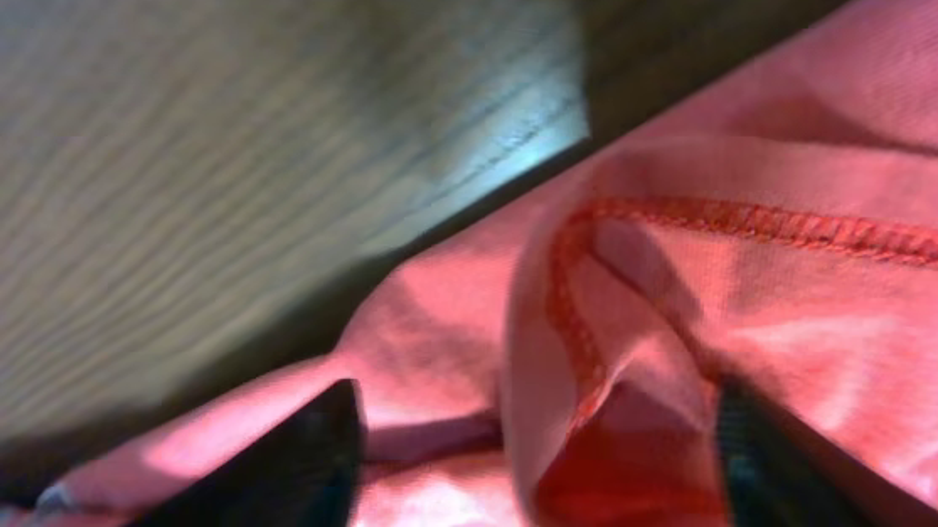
Reaching the red cloth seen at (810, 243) means the fingers travel 0.057 m to the right, 0.020 m up and 0.029 m forward.
